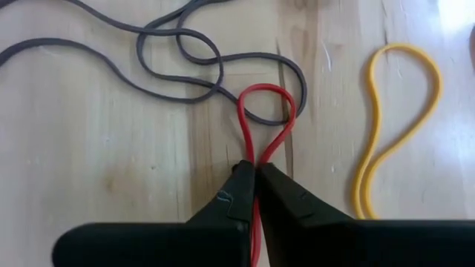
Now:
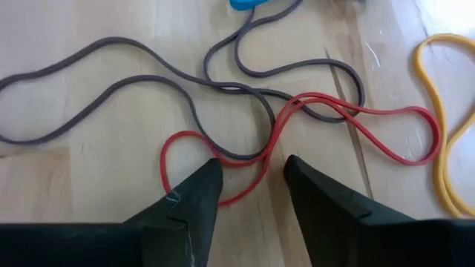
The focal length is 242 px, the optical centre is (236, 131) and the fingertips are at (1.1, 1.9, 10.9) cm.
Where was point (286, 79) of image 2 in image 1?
[229, 70]
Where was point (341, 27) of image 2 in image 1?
[299, 20]
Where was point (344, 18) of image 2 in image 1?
[304, 9]
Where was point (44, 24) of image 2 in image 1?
out of view
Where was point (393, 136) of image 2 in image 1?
[327, 147]
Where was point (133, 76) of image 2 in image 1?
[44, 37]
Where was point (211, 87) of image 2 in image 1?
[145, 69]
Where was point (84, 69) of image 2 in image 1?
out of view
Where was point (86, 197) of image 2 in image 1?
out of view
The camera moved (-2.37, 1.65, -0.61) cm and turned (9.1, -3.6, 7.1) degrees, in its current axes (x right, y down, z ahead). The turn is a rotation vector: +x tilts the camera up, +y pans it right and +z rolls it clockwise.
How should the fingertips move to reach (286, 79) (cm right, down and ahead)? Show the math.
Same point in image 1: (229, 70)
Lens distortion: small
With the camera's turn undone = (229, 70) rotated by (-9.1, 3.6, -7.1) degrees = (239, 110)
Shift in x = 239 - 286 = -47 px
Pixels from centre = 239 - 236 = 3 px
Depth = (focal length × move right - pixels from centre × move ahead) / shift = (242 × (-2.37) - 3 × (-0.61)) / (-47) = (-573.54 - (-1.83)) / (-47) = -571.71 / (-47) = 12.2 cm
Right of the camera = (x - centre x) × depth / focal length = (286 - 236) × 12.2 / 242 = 2.5 cm
Down from the camera = (y - centre y) × depth / focal length = (79 - 131) × 12.2 / 242 = -2.6 cm
Offset = (right, down, depth) - fingertips = (2.5, -2.6, 12.2) - (1.1, 1.9, 10.9) = (1.4, -4.5, 1.3) cm
If I closed now, would that point be between the fingertips? no
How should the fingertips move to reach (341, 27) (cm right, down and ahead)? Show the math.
Same point in image 1: (299, 20)
Lens distortion: small
With the camera's turn undone = (299, 20) rotated by (-9.1, 3.6, -7.1) degrees = (300, 55)
Shift in x = 300 - 341 = -41 px
Pixels from centre = 300 - 236 = 64 px
Depth = (focal length × move right - pixels from centre × move ahead) / shift = (242 × (-2.37) - 64 × (-0.61)) / (-41) = (-573.54 - (-39.04)) / (-41) = -534.5 / (-41) = 13.0 cm
Right of the camera = (x - centre x) × depth / focal length = (341 - 236) × 13.0 / 242 = 5.6 cm
Down from the camera = (y - centre y) × depth / focal length = (27 - 131) × 13.0 / 242 = -5.6 cm
Offset = (right, down, depth) - fingertips = (5.6, -5.6, 13.0) - (1.1, 1.9, 10.9) = (4.5, -7.5, 2.1) cm
If I closed now, would that point be between the fingertips? no
